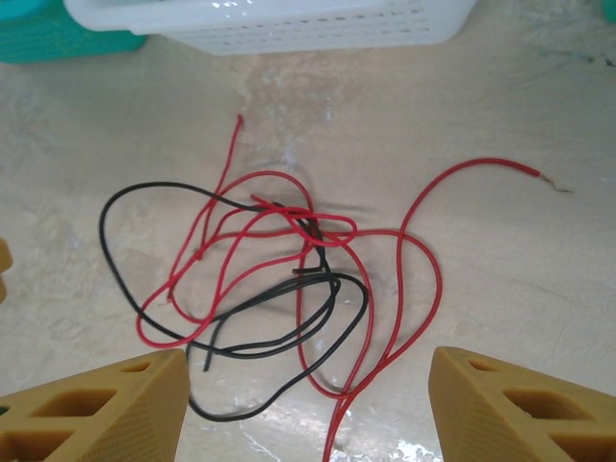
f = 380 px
Q: Moving the teal basket at column 39, row 31 toward the white basket at column 264, row 33: is that a move to the left or to the right in this view? Return JSON.
A: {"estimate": "right"}
Q: For the gripper to move toward the teal basket at column 39, row 31, is the correct image-space direction up or down? Return JSON.
A: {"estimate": "up"}
